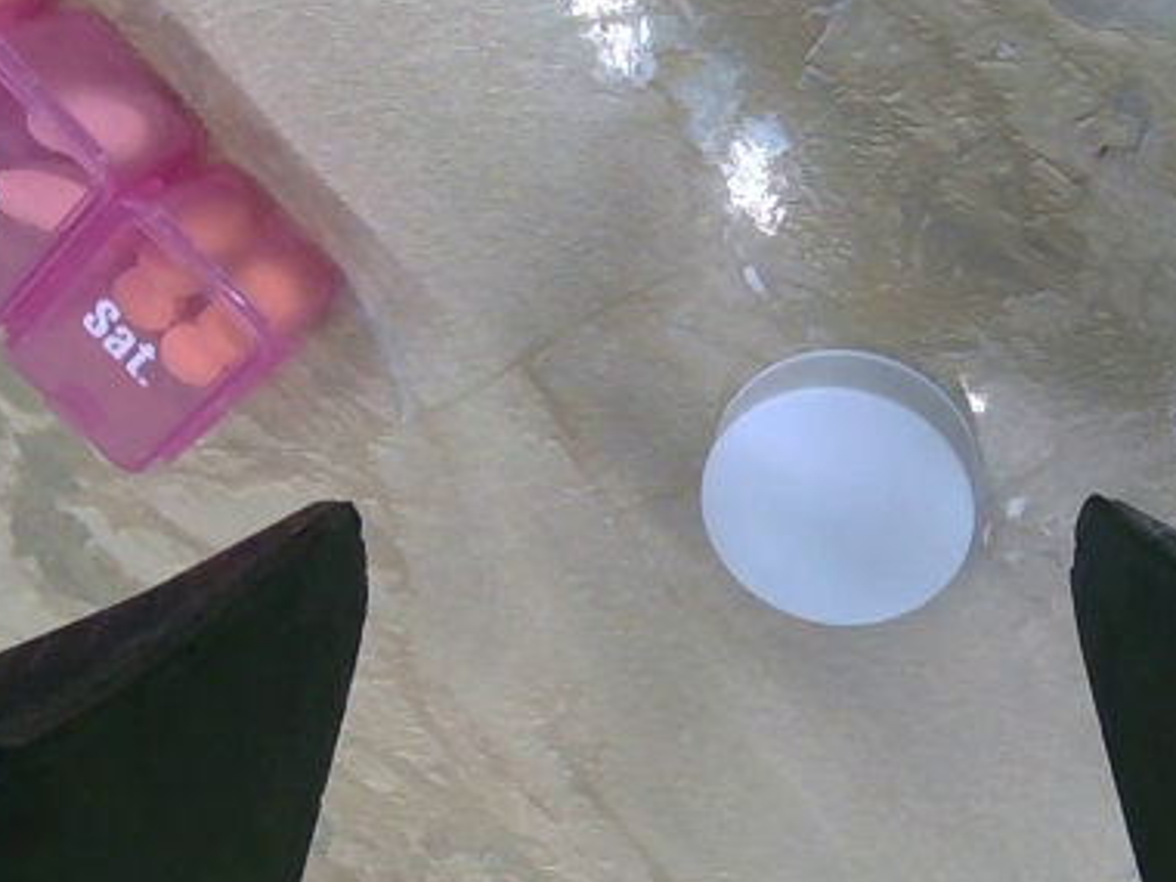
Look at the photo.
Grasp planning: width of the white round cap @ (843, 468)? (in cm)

approx. 3.8 centimetres

